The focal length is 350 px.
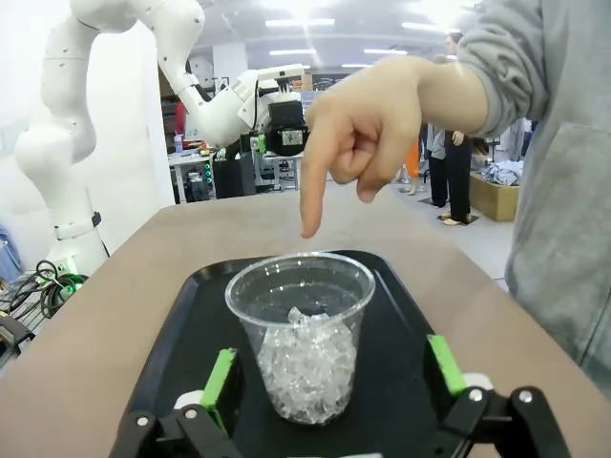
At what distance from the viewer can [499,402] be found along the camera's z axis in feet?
0.30

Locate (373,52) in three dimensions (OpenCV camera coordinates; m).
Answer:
(1.172, -3.273, 5.209)

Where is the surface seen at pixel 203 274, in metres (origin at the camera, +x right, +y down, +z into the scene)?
(-0.138, 0.044, 0.449)

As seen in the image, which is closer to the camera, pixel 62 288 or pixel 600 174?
pixel 600 174

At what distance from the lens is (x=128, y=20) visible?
534 millimetres

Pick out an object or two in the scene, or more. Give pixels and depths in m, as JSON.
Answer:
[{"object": "cup", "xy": [301, 334], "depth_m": 0.174}]

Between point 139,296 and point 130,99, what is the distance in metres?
1.48

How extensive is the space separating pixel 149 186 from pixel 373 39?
4.94 m

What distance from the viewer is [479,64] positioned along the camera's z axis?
307 millimetres

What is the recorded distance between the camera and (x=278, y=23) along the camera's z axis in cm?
416.0

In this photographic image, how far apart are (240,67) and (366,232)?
18.505ft

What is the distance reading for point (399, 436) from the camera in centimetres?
20.8

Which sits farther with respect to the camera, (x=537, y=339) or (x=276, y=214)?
(x=276, y=214)

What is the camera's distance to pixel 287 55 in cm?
528.4

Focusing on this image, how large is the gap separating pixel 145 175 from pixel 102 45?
758 mm

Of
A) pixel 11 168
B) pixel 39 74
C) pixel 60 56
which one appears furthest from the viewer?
pixel 11 168

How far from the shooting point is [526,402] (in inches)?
3.23

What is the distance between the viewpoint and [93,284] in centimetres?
45.5
